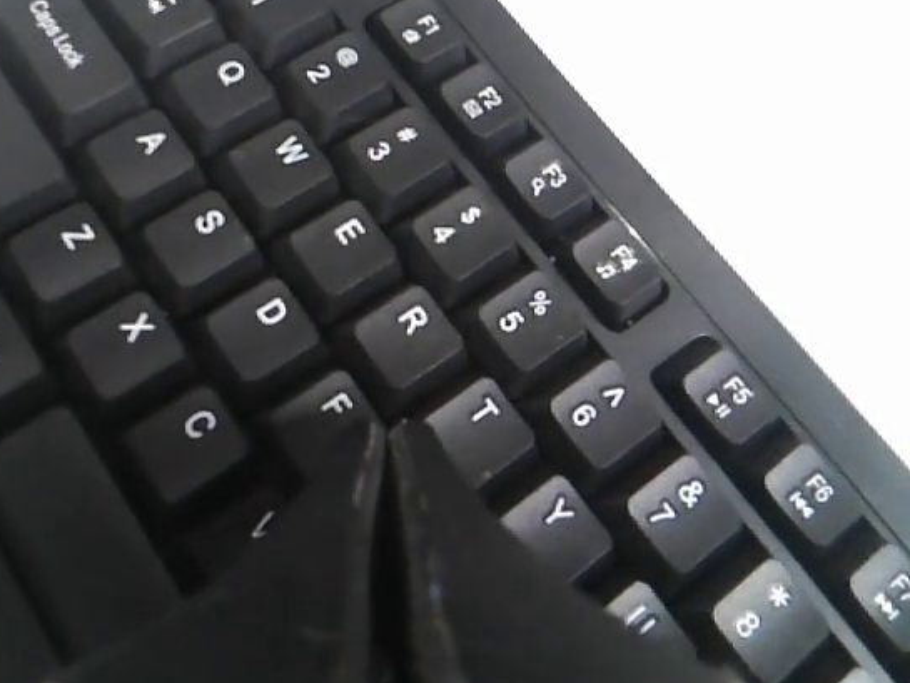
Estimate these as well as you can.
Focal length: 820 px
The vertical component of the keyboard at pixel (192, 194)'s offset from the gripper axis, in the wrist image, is 1.6 inches up.
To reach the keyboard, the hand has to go left.
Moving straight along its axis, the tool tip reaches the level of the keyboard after 1.5 inches.
